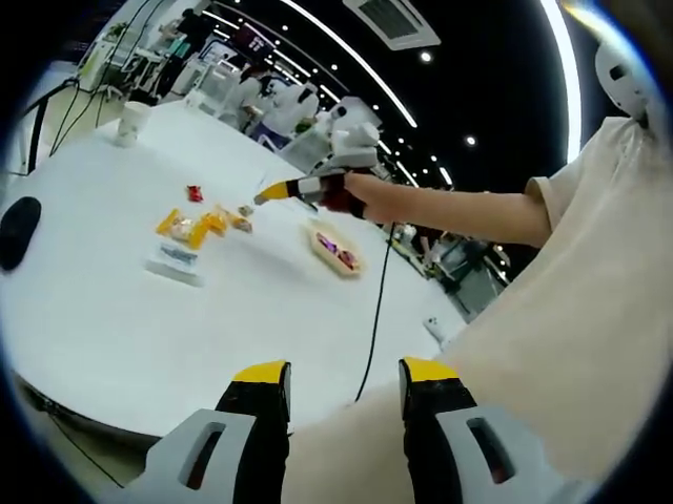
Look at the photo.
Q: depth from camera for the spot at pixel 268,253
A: Roughly 0.41 m.
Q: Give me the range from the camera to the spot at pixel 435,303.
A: Roughly 1.25 m.
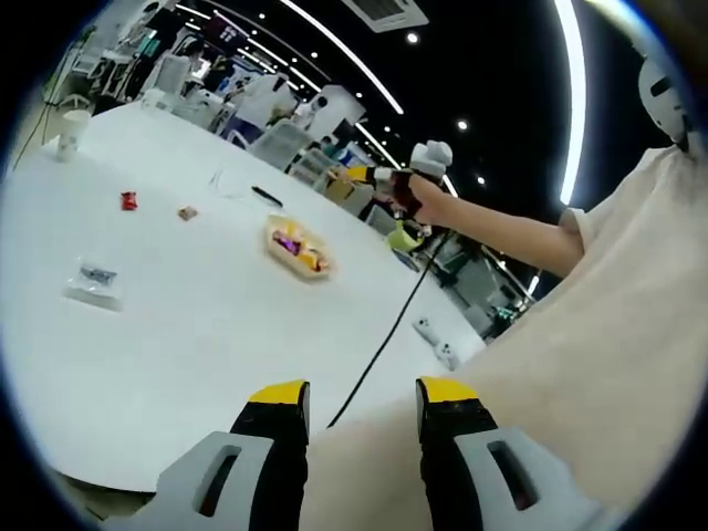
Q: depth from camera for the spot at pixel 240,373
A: Roughly 0.22 m.
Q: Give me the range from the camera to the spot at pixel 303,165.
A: Roughly 2.89 m.
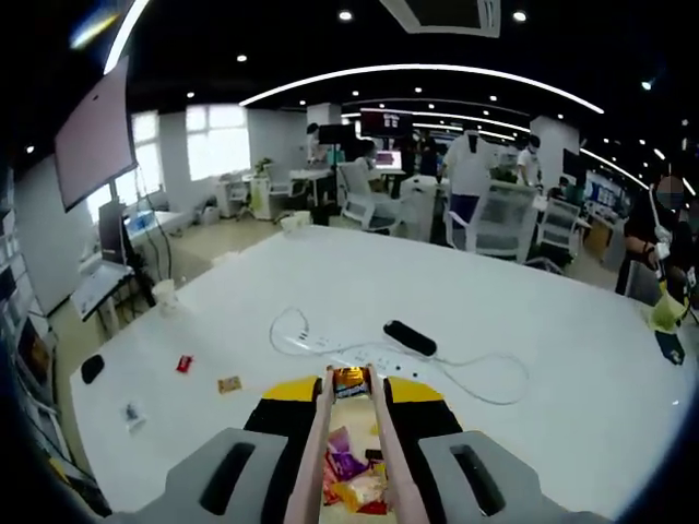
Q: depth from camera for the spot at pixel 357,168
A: Roughly 1.81 m.
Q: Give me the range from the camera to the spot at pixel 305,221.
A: Roughly 0.97 m.
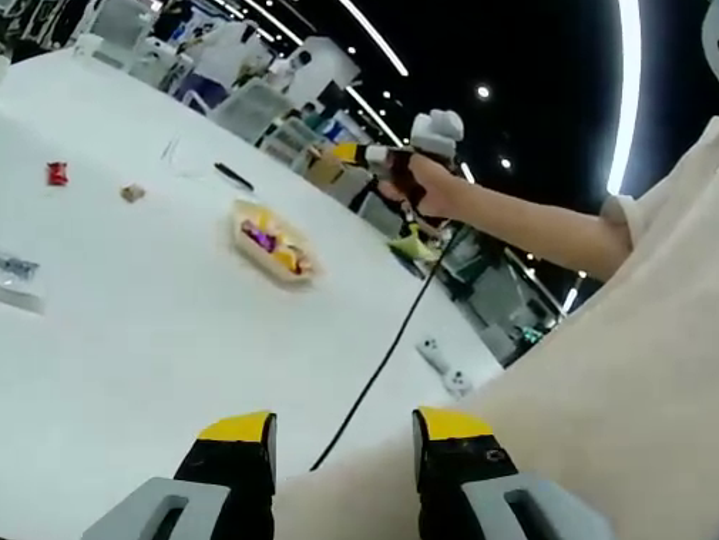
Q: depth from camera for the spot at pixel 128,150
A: Roughly 0.39 m.
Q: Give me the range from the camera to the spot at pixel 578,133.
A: Roughly 2.45 m.
